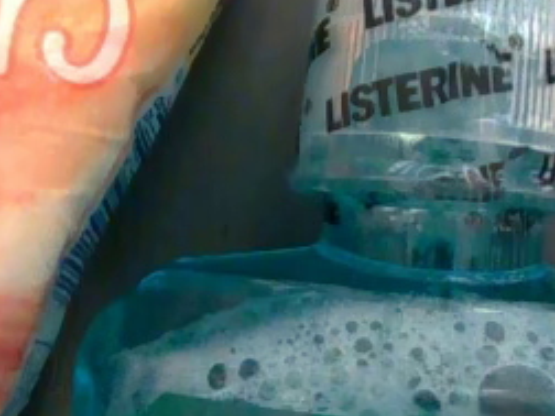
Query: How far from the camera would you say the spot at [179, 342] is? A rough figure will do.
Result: Looks like 6 centimetres.
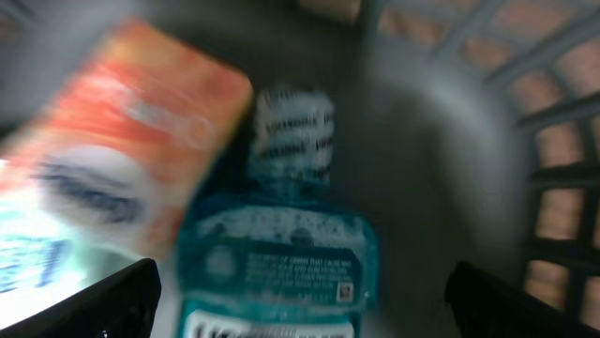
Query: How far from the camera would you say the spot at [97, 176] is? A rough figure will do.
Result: Looks like 9 centimetres.
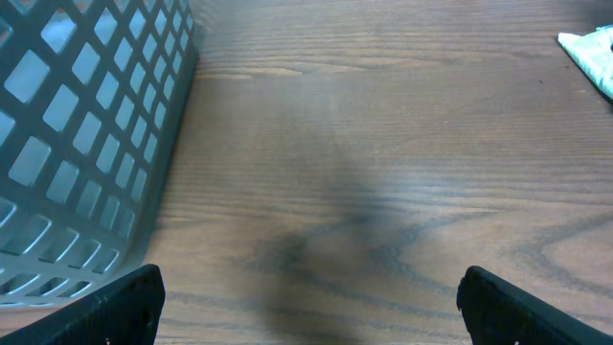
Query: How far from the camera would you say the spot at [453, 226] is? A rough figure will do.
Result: Looks like 26 centimetres.
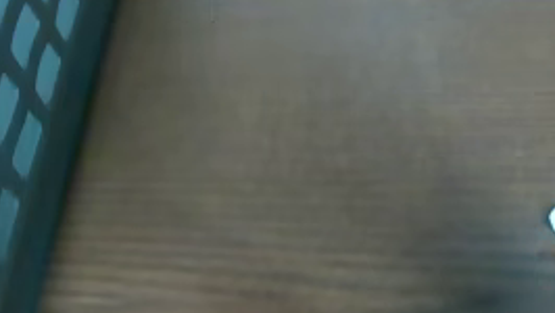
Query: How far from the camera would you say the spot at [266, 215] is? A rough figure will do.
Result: Looks like 30 centimetres.
